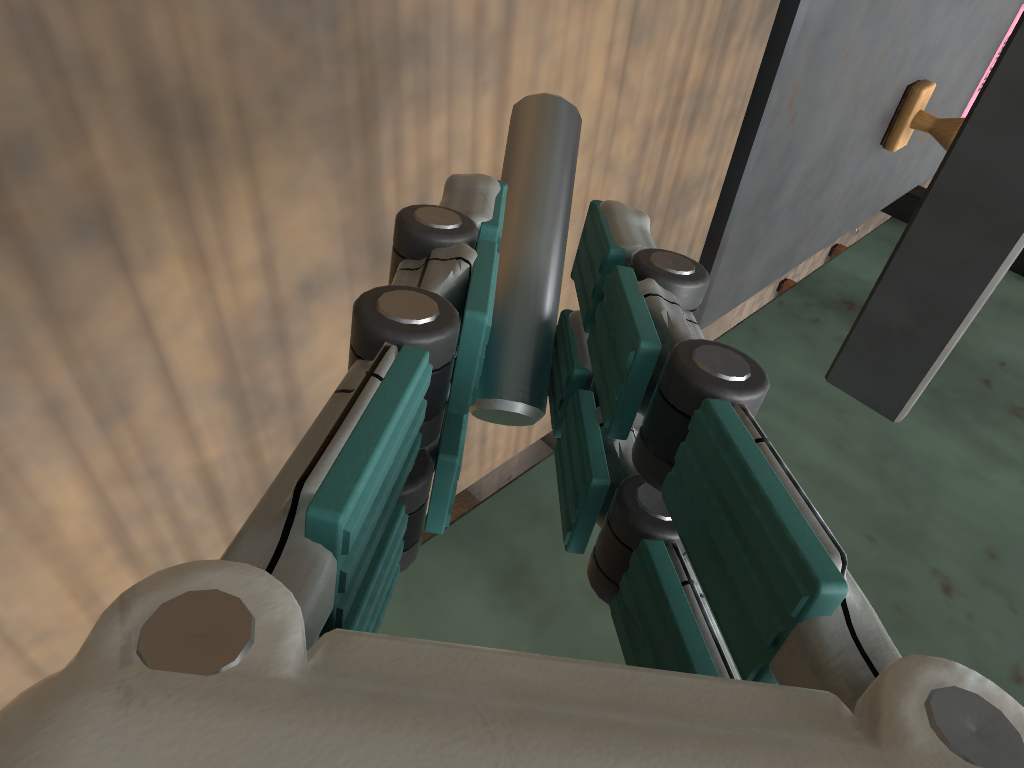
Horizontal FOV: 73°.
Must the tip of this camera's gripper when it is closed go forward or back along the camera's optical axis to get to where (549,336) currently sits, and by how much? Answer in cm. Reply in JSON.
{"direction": "forward", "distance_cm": 1.9}

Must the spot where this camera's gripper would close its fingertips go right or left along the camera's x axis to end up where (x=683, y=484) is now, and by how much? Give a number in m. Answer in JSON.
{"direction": "right", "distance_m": 0.021}

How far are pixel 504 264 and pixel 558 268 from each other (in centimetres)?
1.4

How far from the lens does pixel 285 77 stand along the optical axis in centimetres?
22.8

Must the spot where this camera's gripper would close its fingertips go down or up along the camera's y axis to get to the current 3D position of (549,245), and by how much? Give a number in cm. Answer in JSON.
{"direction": "up", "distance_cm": 2.2}

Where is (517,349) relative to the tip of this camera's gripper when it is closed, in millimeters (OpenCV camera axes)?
(-2, 5, 13)

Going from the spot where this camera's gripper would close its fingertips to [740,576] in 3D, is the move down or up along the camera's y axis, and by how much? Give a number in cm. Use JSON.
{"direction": "down", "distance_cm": 3.5}

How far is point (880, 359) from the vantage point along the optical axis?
479 mm

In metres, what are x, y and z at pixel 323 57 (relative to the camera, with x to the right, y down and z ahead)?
(-0.064, -0.111, 0.234)

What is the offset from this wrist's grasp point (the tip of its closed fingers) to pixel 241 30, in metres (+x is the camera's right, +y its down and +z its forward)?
(-0.087, -0.096, 0.062)

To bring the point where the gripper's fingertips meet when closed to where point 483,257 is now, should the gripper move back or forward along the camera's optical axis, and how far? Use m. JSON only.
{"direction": "back", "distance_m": 0.033}

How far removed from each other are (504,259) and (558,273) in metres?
0.014

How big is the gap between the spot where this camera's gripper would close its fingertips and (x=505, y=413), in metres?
0.024

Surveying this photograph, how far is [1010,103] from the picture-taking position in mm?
361

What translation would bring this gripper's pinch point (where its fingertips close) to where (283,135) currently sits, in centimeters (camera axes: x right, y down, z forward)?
(-8.3, -7.4, 9.1)

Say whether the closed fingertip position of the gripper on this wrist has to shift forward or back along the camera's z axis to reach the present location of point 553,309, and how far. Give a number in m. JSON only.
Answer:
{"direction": "forward", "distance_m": 0.021}

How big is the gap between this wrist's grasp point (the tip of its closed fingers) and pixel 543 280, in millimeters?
24

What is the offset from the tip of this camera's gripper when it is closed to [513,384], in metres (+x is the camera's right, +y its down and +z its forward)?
(-0.003, 0.013, 0.011)

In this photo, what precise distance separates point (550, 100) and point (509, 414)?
8.5 cm

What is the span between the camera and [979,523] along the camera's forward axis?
599 millimetres
